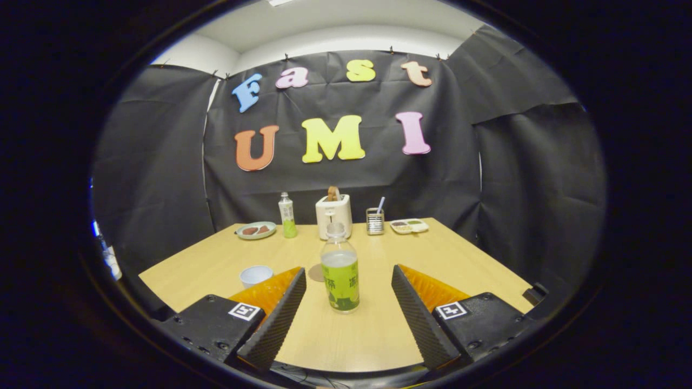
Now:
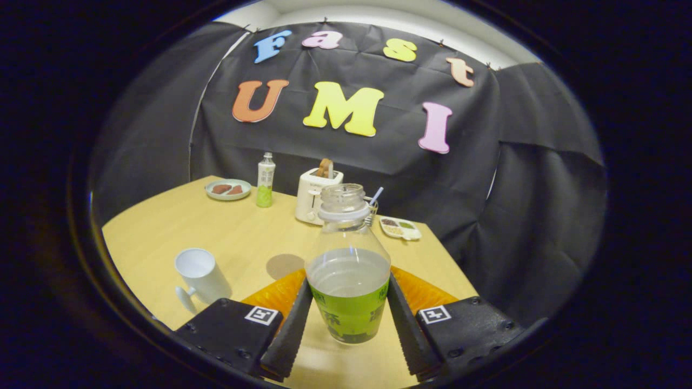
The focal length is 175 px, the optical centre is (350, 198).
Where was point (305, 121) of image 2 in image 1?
[304, 159]
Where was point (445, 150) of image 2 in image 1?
[427, 149]
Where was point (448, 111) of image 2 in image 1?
[419, 115]
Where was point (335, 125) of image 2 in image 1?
[330, 156]
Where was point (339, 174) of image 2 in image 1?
[346, 196]
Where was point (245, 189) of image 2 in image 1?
[271, 227]
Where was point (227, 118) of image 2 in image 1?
[235, 170]
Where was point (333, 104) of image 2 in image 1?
[322, 138]
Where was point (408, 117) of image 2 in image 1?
[387, 131]
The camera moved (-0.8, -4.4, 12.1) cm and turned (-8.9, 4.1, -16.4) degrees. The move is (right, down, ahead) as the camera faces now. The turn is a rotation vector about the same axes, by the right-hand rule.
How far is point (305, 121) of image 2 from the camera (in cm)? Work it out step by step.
Match in image 1: (304, 159)
Lens distortion: too large to triangulate
Depth by eye: about 72.0 cm
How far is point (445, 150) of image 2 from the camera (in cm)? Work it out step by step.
Match in image 1: (427, 149)
Lens distortion: too large to triangulate
Depth by eye: about 73.9 cm
